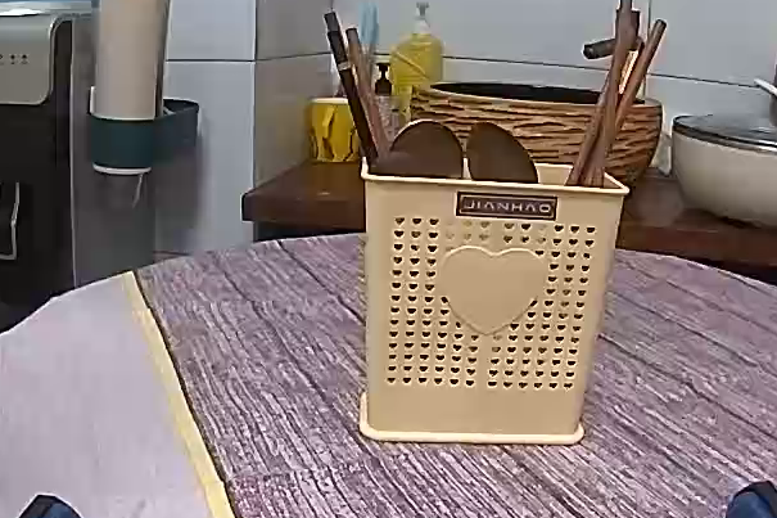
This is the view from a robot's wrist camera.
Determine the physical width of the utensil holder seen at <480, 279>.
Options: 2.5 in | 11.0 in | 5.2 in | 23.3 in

5.2 in

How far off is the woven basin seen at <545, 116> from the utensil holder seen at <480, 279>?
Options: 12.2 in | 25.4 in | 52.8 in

25.4 in

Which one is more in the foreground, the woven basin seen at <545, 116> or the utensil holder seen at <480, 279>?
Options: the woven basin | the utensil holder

the utensil holder

